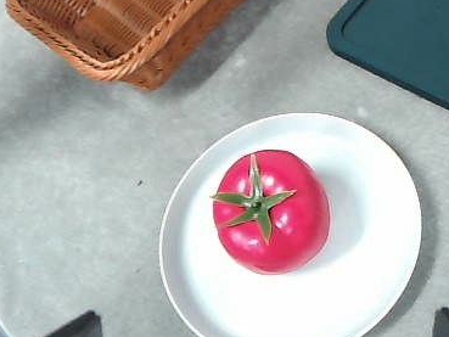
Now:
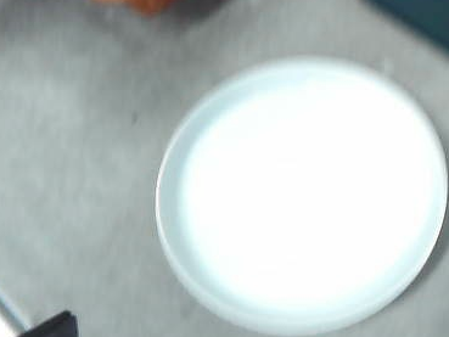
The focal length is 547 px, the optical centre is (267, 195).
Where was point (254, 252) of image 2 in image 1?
[251, 293]
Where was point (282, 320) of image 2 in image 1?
out of view
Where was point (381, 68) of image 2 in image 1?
[356, 113]
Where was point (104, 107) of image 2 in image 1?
[112, 176]
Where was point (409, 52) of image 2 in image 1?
[380, 97]
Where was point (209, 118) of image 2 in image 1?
[204, 175]
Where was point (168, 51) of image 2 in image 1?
[166, 121]
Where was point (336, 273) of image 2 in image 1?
[328, 306]
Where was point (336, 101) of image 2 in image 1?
[317, 147]
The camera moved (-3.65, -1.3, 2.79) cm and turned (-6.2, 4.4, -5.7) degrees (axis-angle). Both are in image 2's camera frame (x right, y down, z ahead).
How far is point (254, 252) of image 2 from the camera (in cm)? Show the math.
Same point in image 1: (251, 293)
Lens distortion: small
Corrected for the turn = (251, 293) rotated by (6.2, -4.4, 5.7) degrees = (203, 229)
Disparity in x = 203 - 254 = -51 px
Pixels from centre = 203 - 267 = -64 px
Depth = (focal length · move right - pixels from centre · move ahead) / disparity = (547 · (-3.65) - (-64) · 2.79) / (-51) = (-1996.55 - (-178.56)) / (-51) = -1817.99 / (-51) = 35.6 cm
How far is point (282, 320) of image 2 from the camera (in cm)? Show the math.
Same point in image 1: out of view, so can't triangulate
Estimated depth ≈ 32.8 cm
